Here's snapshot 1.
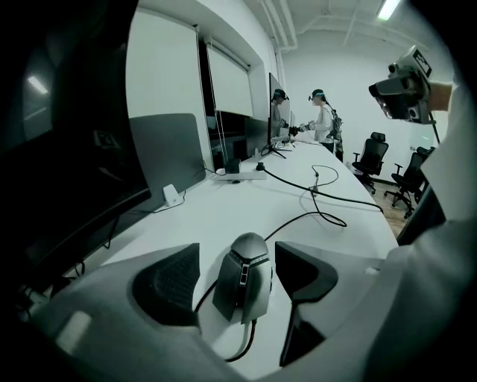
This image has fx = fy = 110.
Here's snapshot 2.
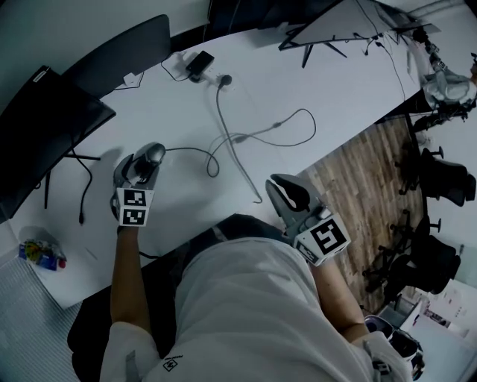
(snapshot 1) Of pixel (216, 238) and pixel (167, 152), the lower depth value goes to pixel (216, 238).
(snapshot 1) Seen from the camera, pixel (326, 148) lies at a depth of 100.4 cm.
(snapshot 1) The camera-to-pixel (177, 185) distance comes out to 33.4 cm.
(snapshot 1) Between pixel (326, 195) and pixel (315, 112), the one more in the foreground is pixel (326, 195).
